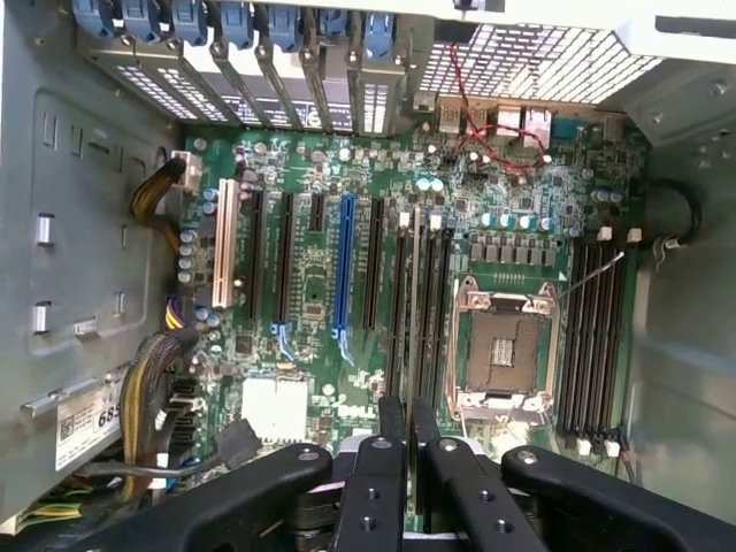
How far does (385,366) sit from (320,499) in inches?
8.70

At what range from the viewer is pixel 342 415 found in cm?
31.8

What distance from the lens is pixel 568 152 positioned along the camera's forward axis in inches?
12.25

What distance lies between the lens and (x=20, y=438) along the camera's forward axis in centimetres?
18.7

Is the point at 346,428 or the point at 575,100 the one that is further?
the point at 346,428

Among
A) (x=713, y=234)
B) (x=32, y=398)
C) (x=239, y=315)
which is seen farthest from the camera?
(x=239, y=315)

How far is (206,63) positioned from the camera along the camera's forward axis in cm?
21.1

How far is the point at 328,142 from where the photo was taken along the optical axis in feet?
1.016

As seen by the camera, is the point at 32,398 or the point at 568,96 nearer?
the point at 32,398

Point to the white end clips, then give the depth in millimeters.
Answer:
[606,235], 295 millimeters

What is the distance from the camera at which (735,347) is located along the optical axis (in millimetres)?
236

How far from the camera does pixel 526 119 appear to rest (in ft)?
0.921

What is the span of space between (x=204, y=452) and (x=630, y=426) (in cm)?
30.2

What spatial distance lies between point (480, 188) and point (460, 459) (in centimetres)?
24.1

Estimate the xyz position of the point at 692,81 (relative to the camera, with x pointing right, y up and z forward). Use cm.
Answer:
(15.1, 9.3, 20.7)

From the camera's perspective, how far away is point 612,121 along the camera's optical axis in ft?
0.944

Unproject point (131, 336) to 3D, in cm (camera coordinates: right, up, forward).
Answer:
(-14.2, -3.3, 27.1)

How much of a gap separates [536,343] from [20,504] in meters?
0.299
